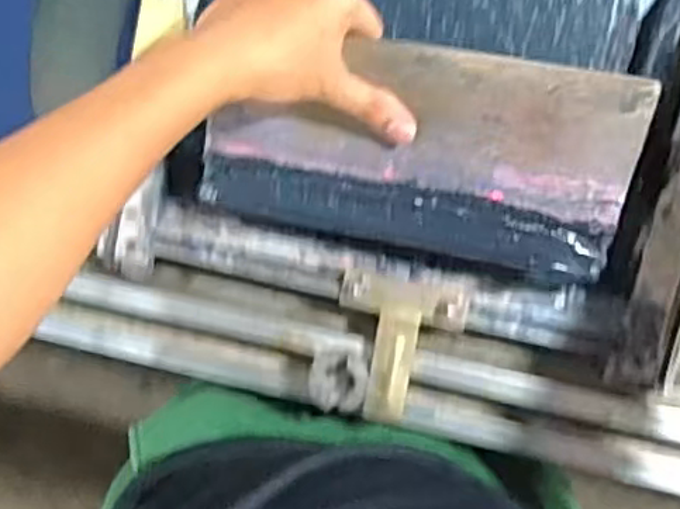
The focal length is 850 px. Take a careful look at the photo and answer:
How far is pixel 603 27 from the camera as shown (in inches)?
22.77

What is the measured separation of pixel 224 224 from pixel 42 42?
0.646 ft

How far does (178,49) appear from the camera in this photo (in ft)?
1.40

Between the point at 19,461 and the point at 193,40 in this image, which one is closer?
the point at 193,40

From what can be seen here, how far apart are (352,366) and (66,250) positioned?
0.26 meters

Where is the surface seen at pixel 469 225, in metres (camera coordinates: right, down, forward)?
(0.079, -0.018, 0.533)

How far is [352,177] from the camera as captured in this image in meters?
0.54

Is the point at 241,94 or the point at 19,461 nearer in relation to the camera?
the point at 241,94

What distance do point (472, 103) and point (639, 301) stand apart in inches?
7.19

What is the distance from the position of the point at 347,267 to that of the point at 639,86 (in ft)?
0.71

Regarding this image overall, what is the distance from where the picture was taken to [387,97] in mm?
506

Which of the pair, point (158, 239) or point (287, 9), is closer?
point (287, 9)

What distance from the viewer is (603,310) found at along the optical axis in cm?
57.7

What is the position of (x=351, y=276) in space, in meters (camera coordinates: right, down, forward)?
(0.007, 0.015, 0.582)

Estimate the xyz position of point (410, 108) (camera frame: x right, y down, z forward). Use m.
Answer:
(0.041, -0.087, 0.510)

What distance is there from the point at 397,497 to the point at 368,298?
213 mm

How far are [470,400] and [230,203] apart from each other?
21.9 centimetres

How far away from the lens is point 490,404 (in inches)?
24.03

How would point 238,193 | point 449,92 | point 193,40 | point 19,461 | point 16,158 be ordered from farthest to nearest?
point 19,461 > point 238,193 > point 449,92 > point 193,40 > point 16,158

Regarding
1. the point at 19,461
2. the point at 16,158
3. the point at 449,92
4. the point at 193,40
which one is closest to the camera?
the point at 16,158

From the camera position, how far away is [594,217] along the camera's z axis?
52.0 cm

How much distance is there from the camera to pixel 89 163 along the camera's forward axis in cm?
37.7

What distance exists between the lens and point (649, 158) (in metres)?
0.57
